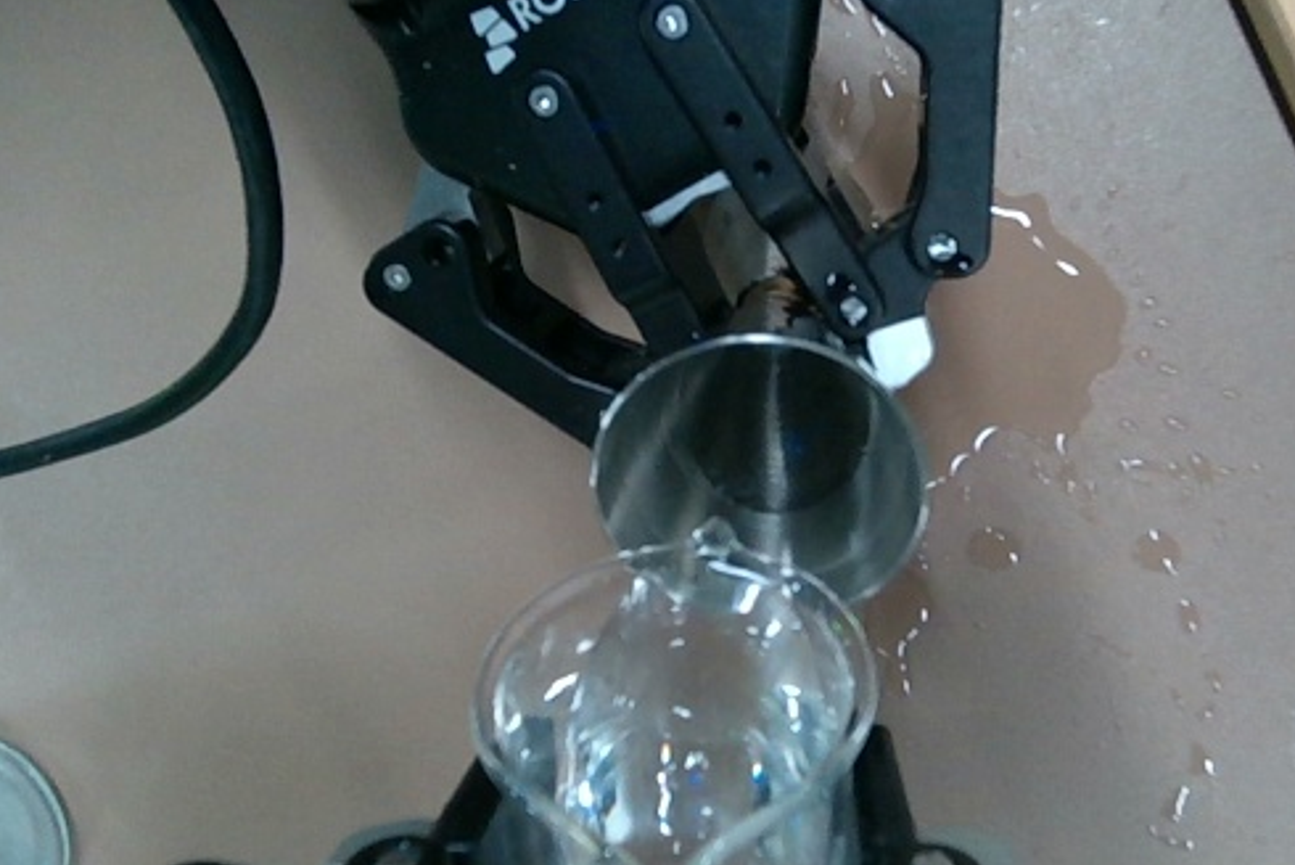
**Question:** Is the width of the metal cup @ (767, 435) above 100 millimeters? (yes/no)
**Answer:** No

